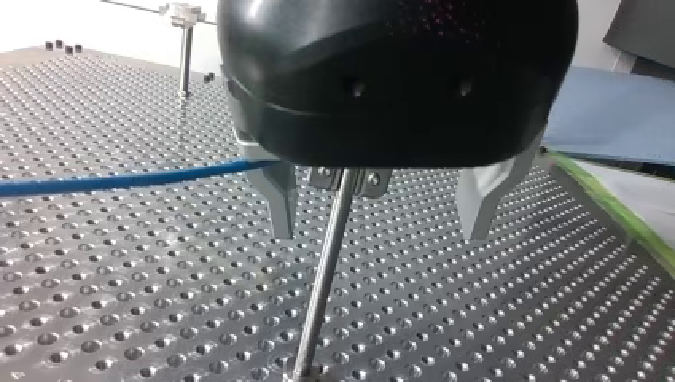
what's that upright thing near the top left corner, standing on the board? a metal post with a clamp-like fitting on top
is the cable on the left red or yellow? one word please blue
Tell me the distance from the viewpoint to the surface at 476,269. Approximately 379 mm.
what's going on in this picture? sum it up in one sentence a robot gripper with a black body and grey fingers is over a metal board full of holes, with metal posts standing on it and a cable off to one side.
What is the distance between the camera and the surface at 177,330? Approximately 251 mm.
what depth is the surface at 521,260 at Approximately 412 mm.
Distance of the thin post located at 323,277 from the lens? Approximately 210 mm.
